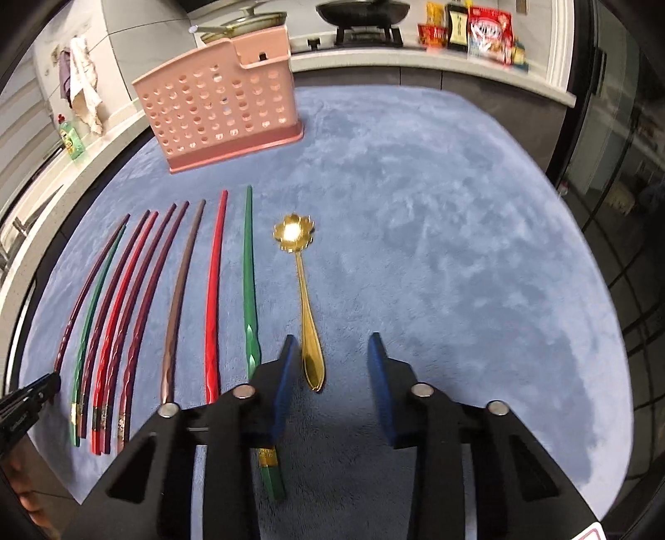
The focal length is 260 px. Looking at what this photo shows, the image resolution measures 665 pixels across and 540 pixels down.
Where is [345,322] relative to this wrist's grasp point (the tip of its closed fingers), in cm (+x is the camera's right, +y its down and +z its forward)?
(0.5, -1.2, 1.3)

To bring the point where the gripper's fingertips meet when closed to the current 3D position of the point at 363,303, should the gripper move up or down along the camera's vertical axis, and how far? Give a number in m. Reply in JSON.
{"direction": "up", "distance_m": 0.022}

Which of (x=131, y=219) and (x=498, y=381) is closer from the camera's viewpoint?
(x=498, y=381)

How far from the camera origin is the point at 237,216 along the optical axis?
0.202 meters

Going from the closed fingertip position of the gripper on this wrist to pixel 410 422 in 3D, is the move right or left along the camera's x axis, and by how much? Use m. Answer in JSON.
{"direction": "right", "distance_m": 0.022}

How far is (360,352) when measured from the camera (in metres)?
0.132

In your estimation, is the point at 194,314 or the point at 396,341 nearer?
the point at 396,341

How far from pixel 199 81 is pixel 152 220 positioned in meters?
0.157

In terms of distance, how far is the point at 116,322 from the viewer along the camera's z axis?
15.3cm

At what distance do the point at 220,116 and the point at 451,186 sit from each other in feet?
0.822

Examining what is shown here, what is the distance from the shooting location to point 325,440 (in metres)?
0.108

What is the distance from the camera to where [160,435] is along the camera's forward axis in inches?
2.02

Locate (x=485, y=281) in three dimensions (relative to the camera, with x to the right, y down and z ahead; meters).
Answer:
(0.098, 0.001, 0.147)

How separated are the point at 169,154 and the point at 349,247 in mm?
272

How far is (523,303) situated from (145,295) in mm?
271

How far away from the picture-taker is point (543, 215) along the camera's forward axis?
17.6cm

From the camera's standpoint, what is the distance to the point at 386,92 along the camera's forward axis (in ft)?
1.220

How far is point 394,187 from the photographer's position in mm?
203

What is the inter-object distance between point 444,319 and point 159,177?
0.372m

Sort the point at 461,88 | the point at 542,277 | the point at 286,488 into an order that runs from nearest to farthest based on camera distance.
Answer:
the point at 286,488
the point at 542,277
the point at 461,88

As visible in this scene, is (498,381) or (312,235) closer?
(498,381)

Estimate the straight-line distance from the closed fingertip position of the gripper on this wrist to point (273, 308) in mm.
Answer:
47

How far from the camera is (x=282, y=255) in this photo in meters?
0.173

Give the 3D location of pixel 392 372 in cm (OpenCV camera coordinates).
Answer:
(2.1, 3.4, 8.9)

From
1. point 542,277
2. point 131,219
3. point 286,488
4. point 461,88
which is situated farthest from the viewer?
point 461,88

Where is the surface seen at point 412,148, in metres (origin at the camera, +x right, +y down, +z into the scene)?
(0.083, -0.140, 0.241)

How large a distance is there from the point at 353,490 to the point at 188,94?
14.02 inches
